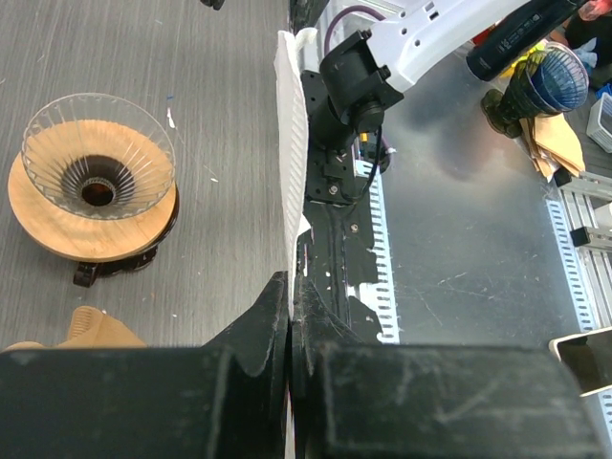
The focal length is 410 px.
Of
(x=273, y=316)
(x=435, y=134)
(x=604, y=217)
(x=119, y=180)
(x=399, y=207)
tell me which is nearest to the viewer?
(x=273, y=316)

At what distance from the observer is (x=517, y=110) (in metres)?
0.709

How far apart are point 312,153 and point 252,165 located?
0.081 meters

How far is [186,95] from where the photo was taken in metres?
0.498

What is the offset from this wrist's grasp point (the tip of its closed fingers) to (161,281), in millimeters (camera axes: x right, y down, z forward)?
(-139, 33, 259)

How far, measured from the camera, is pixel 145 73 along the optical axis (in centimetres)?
48.5

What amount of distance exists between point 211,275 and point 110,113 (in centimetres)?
19.2

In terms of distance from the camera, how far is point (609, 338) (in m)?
0.639

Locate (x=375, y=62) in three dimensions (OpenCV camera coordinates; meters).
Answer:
(0.070, -0.170, 0.422)

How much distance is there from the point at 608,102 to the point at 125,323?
3.168m

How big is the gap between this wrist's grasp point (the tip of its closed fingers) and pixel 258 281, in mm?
308

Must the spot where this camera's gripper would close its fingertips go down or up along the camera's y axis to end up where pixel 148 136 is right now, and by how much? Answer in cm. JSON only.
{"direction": "up", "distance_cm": 9.3}

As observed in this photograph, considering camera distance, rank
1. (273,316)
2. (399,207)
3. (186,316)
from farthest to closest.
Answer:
(399,207) → (186,316) → (273,316)

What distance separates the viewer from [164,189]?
0.327m

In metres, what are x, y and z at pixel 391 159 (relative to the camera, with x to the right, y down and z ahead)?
(0.123, -0.101, 0.599)

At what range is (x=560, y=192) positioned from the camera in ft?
2.451

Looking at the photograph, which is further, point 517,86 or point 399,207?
point 517,86

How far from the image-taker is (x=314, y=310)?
0.105 metres

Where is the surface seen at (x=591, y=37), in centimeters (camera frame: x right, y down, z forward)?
(194.5, -130.8, 284.5)

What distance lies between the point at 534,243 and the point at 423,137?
9.72 inches

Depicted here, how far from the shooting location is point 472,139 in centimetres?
69.5

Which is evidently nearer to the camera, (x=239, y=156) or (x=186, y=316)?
(x=186, y=316)

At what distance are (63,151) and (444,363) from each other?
0.329m

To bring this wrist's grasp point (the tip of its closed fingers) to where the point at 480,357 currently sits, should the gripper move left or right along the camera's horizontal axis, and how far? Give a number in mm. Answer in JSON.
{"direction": "right", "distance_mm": 20}

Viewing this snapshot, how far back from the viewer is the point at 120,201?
32.8cm

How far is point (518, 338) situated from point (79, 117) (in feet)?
1.925
